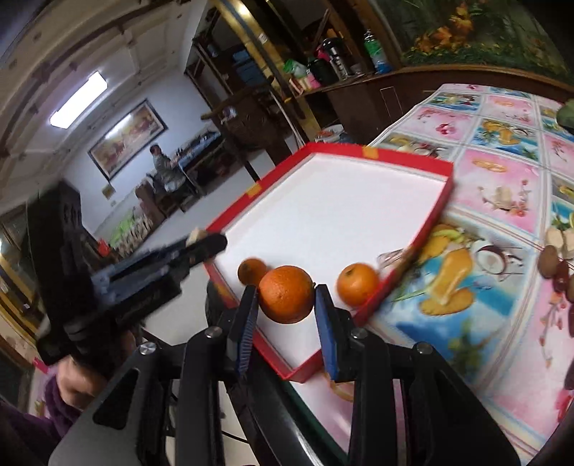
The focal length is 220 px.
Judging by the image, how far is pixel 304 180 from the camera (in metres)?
0.336

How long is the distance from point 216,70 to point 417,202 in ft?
12.701

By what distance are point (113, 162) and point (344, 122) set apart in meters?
4.776

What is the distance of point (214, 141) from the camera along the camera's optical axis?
132.79 inches

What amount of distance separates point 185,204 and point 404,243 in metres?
3.989

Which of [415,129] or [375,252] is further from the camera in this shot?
[415,129]

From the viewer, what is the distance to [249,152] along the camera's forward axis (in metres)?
3.891

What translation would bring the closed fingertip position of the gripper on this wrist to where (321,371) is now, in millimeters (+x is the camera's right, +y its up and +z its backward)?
(26, -66, -14)

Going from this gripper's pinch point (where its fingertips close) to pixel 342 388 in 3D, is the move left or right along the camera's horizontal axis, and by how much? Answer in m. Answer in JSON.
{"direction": "right", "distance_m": 0.040}

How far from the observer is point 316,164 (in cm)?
35.5

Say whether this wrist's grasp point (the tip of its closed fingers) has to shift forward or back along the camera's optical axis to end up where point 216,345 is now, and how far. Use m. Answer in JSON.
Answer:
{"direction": "back", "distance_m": 0.058}

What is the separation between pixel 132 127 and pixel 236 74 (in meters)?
2.692

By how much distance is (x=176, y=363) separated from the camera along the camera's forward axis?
0.212 feet

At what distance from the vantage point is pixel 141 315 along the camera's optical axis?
97 millimetres

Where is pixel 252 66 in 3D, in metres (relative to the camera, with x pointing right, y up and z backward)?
(-0.725, 3.814, -3.842)

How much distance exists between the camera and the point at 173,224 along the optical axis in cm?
343.9

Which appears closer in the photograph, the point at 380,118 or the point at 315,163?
the point at 315,163

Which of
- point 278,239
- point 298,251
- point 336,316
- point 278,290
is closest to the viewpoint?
point 336,316

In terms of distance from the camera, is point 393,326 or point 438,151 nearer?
point 393,326

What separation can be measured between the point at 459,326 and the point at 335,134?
1842 millimetres

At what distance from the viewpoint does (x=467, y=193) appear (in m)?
0.178

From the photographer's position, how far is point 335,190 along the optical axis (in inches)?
11.09

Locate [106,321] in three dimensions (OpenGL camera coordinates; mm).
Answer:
(-95, -46, -82)

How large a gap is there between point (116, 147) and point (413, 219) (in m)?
5.445

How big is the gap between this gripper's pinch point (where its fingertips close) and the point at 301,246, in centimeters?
11.5

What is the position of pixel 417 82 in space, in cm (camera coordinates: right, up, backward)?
(80.6, 93.0, -91.1)

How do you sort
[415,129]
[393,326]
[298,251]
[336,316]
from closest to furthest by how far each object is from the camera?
1. [336,316]
2. [393,326]
3. [298,251]
4. [415,129]
